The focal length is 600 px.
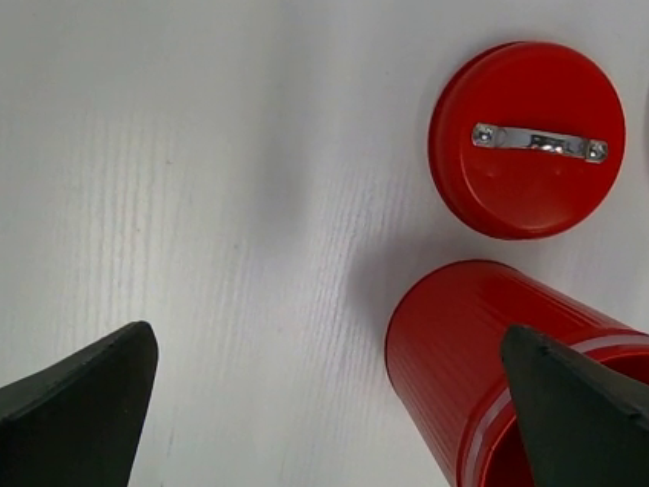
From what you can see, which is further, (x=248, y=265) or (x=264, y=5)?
(x=248, y=265)

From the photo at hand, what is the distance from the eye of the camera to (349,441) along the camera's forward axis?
358 millimetres

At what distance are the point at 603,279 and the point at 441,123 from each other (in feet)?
0.470

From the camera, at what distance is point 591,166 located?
32.2 centimetres

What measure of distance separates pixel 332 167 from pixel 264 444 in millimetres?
168

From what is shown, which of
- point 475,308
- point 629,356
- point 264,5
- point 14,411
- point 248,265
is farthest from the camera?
point 248,265

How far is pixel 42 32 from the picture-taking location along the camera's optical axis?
11.90 inches

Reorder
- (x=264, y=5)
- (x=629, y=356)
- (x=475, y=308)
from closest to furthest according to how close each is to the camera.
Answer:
(x=629, y=356), (x=475, y=308), (x=264, y=5)

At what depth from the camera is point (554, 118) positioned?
314 millimetres

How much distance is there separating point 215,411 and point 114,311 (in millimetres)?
81

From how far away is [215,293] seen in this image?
1.095 ft

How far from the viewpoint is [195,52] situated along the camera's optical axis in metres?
0.311

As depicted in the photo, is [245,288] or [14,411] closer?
[14,411]

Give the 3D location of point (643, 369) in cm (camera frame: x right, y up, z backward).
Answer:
(12.2, -4.8, -22.3)

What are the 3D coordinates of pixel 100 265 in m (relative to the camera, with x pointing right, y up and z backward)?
(-0.121, -0.012, -0.324)

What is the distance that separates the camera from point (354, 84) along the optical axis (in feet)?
1.059

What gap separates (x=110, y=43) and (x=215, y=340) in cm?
16.6

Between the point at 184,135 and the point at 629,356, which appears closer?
the point at 629,356

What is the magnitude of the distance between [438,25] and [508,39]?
41 mm

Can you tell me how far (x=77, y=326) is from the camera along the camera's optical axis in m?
0.328

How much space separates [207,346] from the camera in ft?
1.110

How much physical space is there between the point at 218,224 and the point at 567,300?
18.2cm

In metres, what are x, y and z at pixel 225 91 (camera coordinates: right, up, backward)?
(-0.052, 0.080, -0.316)
